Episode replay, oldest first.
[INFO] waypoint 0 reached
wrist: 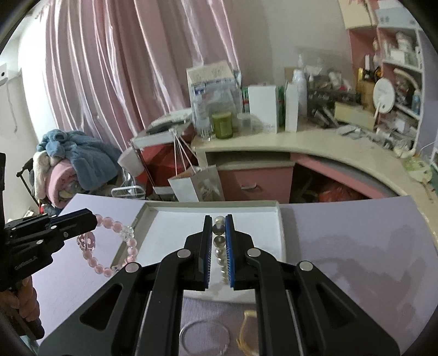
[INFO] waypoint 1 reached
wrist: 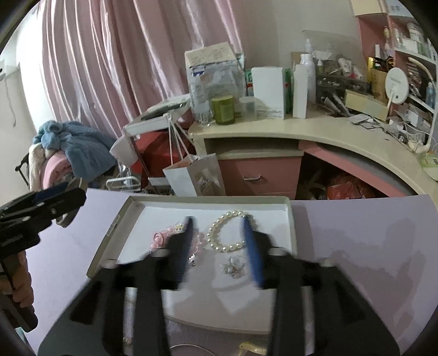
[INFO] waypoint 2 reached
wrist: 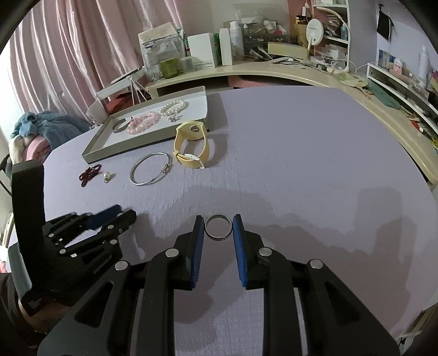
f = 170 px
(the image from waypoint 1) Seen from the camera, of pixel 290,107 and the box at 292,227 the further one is pixel 290,107.
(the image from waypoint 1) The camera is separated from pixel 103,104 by 83.3 centimetres.
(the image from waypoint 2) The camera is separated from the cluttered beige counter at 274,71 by 55.2 centimetres.
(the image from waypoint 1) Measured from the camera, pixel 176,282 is 6.5 centimetres away.
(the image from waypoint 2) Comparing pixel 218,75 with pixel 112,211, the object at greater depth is pixel 218,75.
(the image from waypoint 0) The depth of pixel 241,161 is 66.7 centimetres.
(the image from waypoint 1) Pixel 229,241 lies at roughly 22.9 centimetres from the camera.
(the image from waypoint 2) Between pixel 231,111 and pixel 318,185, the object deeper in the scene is pixel 231,111.
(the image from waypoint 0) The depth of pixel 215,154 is 68.5 centimetres.
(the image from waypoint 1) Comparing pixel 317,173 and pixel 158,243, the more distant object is pixel 317,173.
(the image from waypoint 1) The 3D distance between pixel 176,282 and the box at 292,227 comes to 18.4 centimetres.
